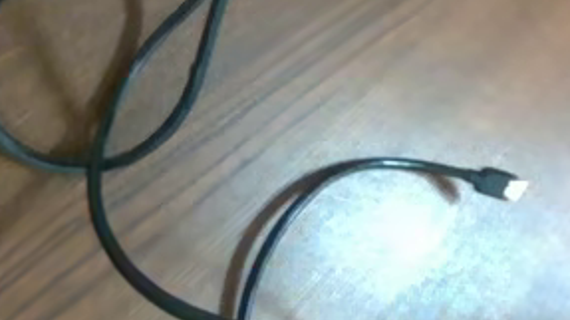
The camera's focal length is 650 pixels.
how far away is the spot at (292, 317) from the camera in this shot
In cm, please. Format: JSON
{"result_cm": 29.8}

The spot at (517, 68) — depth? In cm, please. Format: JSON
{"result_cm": 42.1}

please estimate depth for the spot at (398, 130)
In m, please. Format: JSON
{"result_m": 0.353}

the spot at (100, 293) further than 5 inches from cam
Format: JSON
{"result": true}

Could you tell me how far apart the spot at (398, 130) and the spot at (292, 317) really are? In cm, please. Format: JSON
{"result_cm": 11.9}

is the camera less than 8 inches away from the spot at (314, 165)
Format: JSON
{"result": false}

